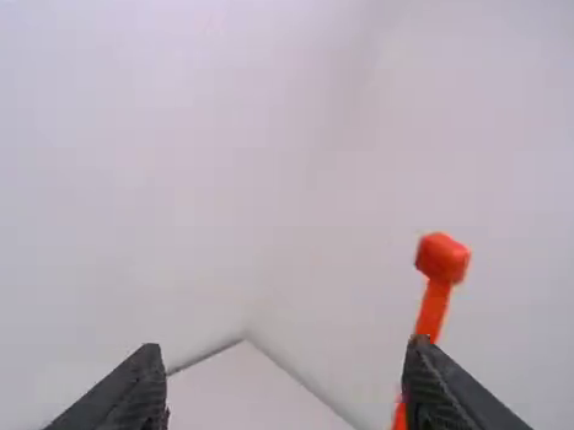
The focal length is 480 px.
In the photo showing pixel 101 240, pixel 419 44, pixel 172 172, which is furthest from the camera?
pixel 419 44

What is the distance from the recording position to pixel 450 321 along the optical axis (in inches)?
36.03

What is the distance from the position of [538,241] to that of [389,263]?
273 mm

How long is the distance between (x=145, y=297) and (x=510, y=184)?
65.2 centimetres

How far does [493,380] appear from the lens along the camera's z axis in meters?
0.883

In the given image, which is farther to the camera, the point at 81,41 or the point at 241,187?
the point at 241,187

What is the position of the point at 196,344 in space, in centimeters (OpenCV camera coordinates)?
(-17.6, 24.9, 93.6)

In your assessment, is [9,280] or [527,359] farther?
[527,359]

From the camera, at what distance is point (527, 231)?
33.27 inches

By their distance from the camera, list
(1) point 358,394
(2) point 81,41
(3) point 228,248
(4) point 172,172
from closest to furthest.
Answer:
(2) point 81,41
(4) point 172,172
(3) point 228,248
(1) point 358,394

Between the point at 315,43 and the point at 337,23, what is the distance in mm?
63

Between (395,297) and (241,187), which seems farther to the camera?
(395,297)

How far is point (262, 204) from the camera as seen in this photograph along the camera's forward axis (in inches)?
34.55

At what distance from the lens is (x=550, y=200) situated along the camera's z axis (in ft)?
2.708

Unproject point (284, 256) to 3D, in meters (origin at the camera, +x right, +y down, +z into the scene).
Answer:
(-0.006, 0.089, 1.055)

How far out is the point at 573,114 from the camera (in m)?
0.802

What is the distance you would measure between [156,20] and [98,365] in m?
0.508

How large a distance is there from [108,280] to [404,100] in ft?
2.091

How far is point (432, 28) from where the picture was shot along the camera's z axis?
2.976 ft

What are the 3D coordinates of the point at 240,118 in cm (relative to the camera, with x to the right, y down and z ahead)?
(-7.0, -14.4, 70.8)

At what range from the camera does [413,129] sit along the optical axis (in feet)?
3.058

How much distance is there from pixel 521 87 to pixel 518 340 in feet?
1.473

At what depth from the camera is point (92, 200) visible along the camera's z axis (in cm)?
55.9
